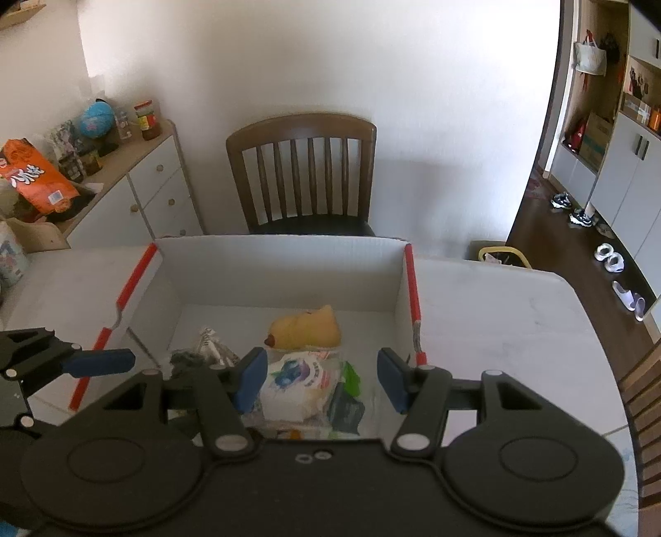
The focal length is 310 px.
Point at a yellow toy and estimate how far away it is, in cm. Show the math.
Pixel: (305, 328)
Edge pixels: (264, 342), (338, 324)
Size in the image = √((338 - 264)² + (342 - 324)²) = 76 px
Physical size ≈ 7.6 cm
Depth = focal length × physical size / size in the image = 310 × 7.6 / 76 = 31.0 cm
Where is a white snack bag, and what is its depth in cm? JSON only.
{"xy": [296, 381], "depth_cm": 23.0}
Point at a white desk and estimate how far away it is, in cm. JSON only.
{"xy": [495, 313], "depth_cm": 35.0}
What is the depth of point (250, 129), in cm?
79.9
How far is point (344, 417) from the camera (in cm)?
24.5
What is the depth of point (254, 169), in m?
0.925
